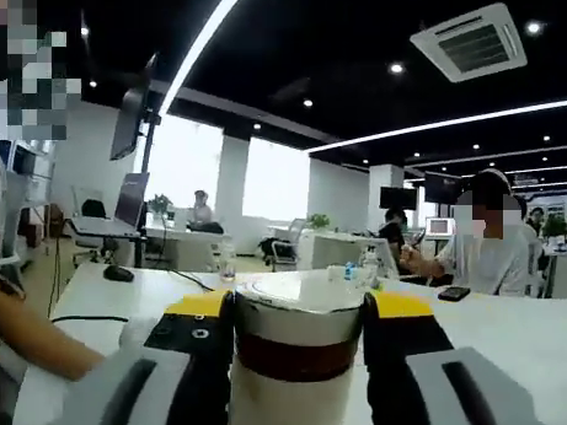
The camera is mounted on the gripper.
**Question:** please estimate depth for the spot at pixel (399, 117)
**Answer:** 3.78 meters

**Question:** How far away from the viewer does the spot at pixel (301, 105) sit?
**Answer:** 3.87 meters

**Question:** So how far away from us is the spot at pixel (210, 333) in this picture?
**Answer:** 0.08 meters

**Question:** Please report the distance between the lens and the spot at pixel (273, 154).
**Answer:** 5.24 meters

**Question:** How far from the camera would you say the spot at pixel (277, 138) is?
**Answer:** 5.17 meters

